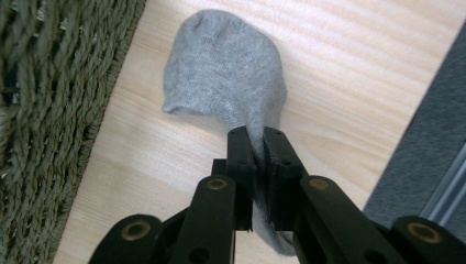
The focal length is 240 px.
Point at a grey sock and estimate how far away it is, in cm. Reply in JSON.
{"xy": [223, 84], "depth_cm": 12.2}
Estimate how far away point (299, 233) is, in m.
0.075
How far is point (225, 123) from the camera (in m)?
0.135
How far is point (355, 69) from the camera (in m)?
0.144
